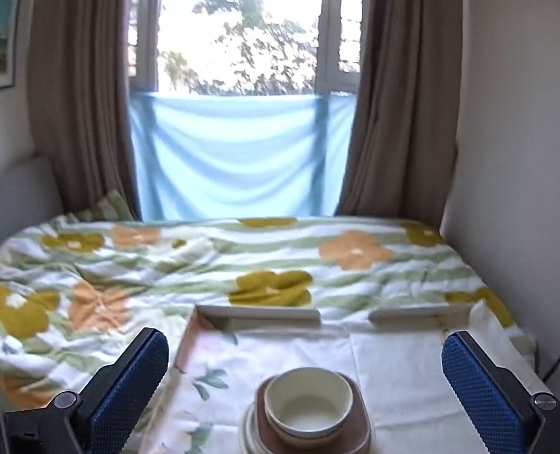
Give a pixel on the cream bowl, and its distance along the optical axis in meters.
Answer: (309, 402), 0.44 meters
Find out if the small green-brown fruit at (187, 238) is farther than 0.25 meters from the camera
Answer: no small green-brown fruit in view
distance camera the brown square dish
Answer: roughly 0.37 meters
Identify whichever of the point at (512, 242) and the point at (205, 209) lies farther from the camera.
Answer: the point at (205, 209)
Is a flowered duvet in the frame?
Answer: yep
For this image, is the point at (157, 299) less than 0.6 meters away from the camera?
Answer: nope
Where along the depth axis is the white floral cloth at (412, 391), counting from the camera?
Answer: roughly 0.51 meters
